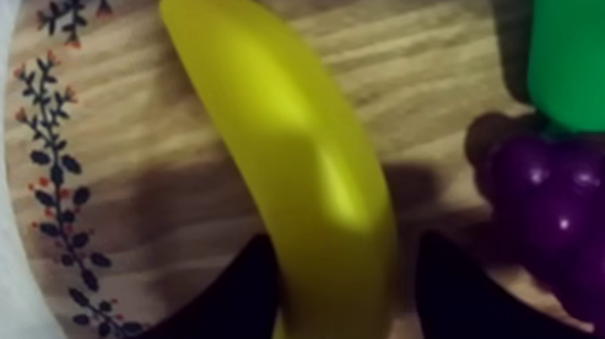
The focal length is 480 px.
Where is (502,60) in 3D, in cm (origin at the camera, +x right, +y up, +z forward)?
(6.0, 3.3, 13.2)

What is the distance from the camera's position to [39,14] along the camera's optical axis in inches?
4.81

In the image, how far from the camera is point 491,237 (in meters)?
0.153

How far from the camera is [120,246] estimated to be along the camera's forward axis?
15.2 cm

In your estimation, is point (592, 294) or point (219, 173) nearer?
point (592, 294)

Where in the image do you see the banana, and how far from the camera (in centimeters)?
[297,145], 10.2 centimeters

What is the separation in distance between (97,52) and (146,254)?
0.069 meters

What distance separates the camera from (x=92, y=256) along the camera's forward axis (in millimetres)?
153

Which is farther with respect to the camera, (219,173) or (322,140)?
(219,173)

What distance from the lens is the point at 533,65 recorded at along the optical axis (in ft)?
0.369

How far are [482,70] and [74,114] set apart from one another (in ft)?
0.414

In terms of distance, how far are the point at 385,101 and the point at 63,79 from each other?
99 mm

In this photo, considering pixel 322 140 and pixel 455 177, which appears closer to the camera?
pixel 322 140

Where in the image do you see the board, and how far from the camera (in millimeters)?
(90, 108), 135 millimeters

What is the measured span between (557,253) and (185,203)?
113 millimetres

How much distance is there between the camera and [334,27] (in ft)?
0.431

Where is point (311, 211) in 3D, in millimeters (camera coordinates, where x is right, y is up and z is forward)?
(2, -10, 107)

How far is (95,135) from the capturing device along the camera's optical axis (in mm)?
138

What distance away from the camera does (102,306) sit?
15.9 centimetres
